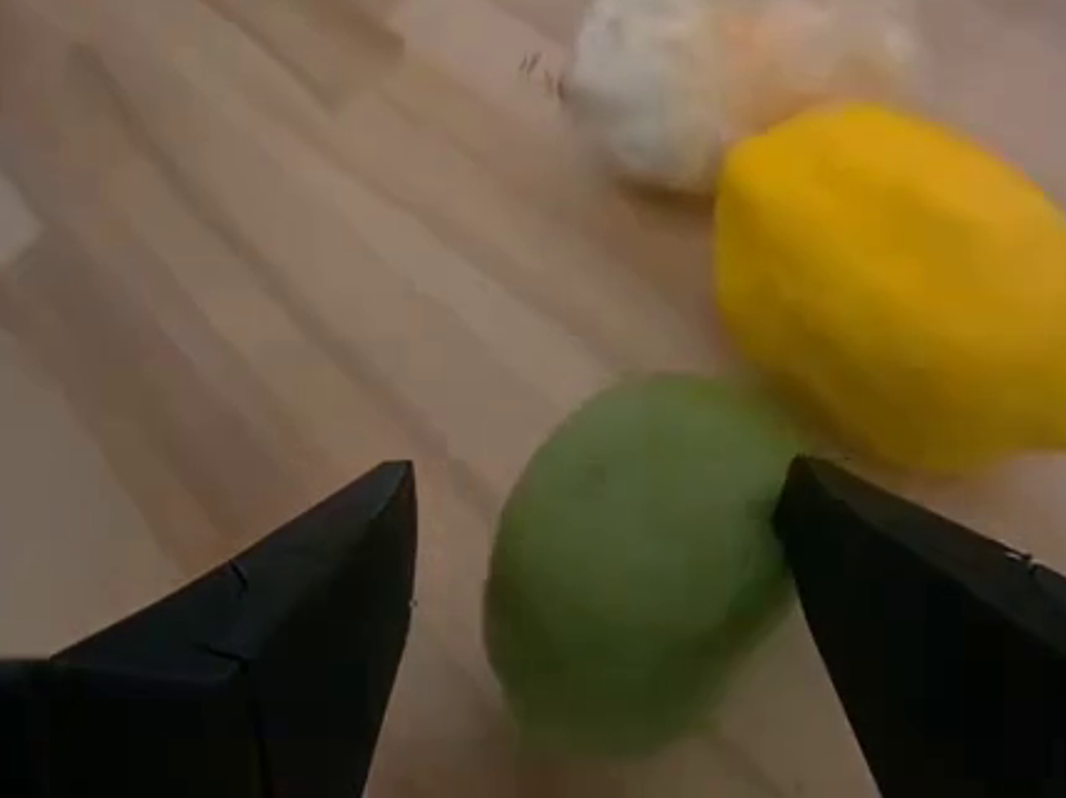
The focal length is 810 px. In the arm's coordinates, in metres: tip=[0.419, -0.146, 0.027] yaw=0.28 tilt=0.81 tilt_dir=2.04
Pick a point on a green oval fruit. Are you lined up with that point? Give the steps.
Green oval fruit: pixel (639, 553)
Going straight down, the gripper lands at: (616, 499)
Gap right in the picture ≈ 0.003 m
Gap up in the picture ≈ -0.008 m
Picture right, in the arm's axes = (cos(yaw), sin(yaw)) = (cos(0.28), sin(0.28)) = (0.961, 0.276)
Picture up, in the arm's axes = (-sin(yaw), cos(yaw)) = (-0.276, 0.961)
Move = gap right × picture right + gap up × picture up = 0.003 × (0.961, 0.276) + (-0.008) × (-0.276, 0.961) = (0.005, -0.007) m
Target = tip + move = (0.419, -0.146) + (0.005, -0.007) = (0.424, -0.153) m
Distance to move = √(0.005² + (-0.007)²) = 0.009 m
Lined up (within 0.02 m)? 0.009 < 0.02, so yes
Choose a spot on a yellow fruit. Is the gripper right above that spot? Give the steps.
Yellow fruit: pixel (913, 277)
Going straight down, the gripper lands at: (616, 499)
Gap right in the picture ≈ 0.042 m
Gap up in the picture ≈ 0.027 m
Picture right, in the arm's axes = (cos(yaw), sin(yaw)) = (cos(0.28), sin(0.28)) = (0.961, 0.276)
Picture up, in the arm's axes = (-sin(yaw), cos(yaw)) = (-0.276, 0.961)
Move = gap right × picture right + gap up × picture up = 0.042 × (0.961, 0.276) + 0.027 × (-0.276, 0.961) = (0.033, 0.038) m
Target = tip + move = (0.419, -0.146) + (0.033, 0.038) = (0.452, -0.108) m
Distance to move = √(0.033² + 0.038²) = 0.050 m
Lined up (within 0.02 m)? 0.050 ≥ 0.02, so no
